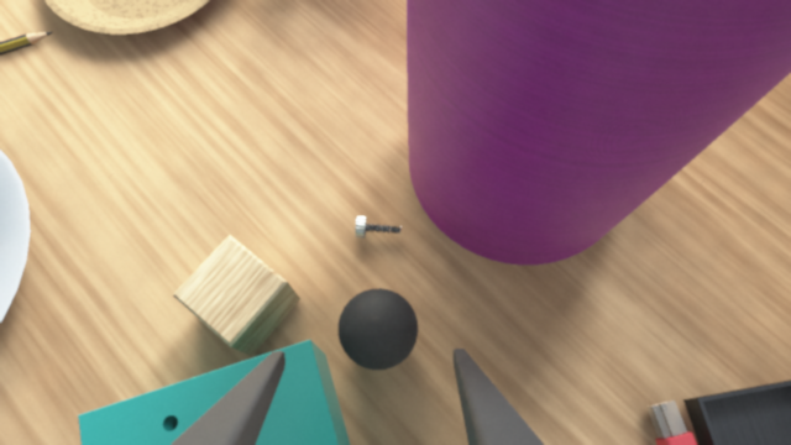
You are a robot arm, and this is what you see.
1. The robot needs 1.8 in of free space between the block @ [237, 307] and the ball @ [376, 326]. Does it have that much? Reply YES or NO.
NO
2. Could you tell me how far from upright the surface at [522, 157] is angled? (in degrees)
1°
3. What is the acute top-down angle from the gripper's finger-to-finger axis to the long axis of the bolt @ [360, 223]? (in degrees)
5°
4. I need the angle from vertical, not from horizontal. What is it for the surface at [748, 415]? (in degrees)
90°
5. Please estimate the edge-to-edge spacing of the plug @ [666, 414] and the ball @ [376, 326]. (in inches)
4.7 in
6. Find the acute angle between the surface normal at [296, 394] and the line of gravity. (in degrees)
0°
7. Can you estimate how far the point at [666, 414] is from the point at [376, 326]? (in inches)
5.8 in
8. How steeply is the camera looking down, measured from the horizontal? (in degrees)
69°
